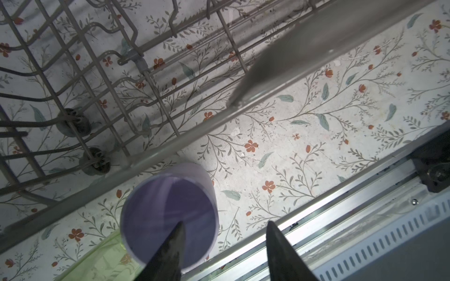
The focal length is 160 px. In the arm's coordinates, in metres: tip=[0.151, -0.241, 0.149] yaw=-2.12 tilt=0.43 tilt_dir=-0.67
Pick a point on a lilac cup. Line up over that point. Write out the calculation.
Lilac cup: at (150, 219)
Where the gripper would land: (218, 174)
Error right in the image ~ -0.071 m
Error up in the image ~ -0.028 m
Image right, in the arm's axes = (cos(yaw), sin(yaw)) = (cos(-2.12), sin(-2.12)) = (-0.522, -0.853)
Image up, in the arm's axes = (-sin(yaw), cos(yaw)) = (0.853, -0.522)
Move = error right * image right + error up * image up = -0.071 * (-0.522, -0.853) + (-0.028) * (0.853, -0.522) = (0.013, 0.075) m
New position = tip + move = (0.151, -0.241) + (0.013, 0.075) = (0.164, -0.166) m
Length of the move = sqrt(0.013**2 + 0.075**2) = 0.076 m
Already lined up (within 0.02 m)? 0.076 >= 0.02, so no
